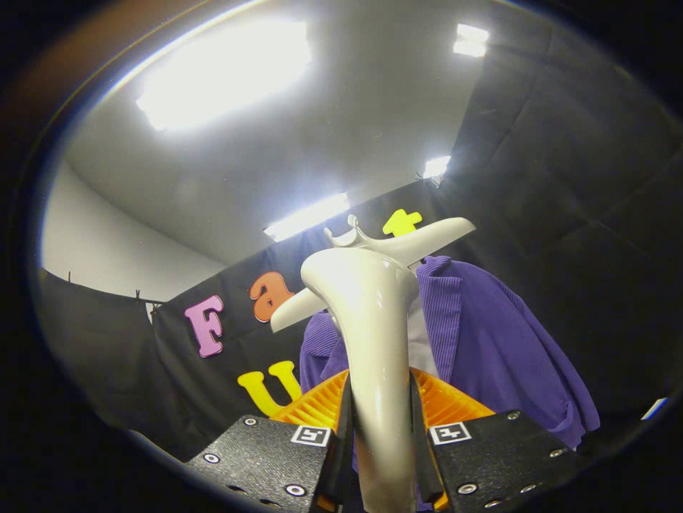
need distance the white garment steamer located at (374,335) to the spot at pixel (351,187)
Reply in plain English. Just about 112.2 inches.
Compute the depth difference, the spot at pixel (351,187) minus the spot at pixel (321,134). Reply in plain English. The spot at pixel (351,187) is 35.2 inches farther back.
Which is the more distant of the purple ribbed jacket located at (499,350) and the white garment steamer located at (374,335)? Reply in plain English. The purple ribbed jacket, I'd say.
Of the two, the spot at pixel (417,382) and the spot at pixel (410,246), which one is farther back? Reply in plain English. The spot at pixel (410,246) is farther.
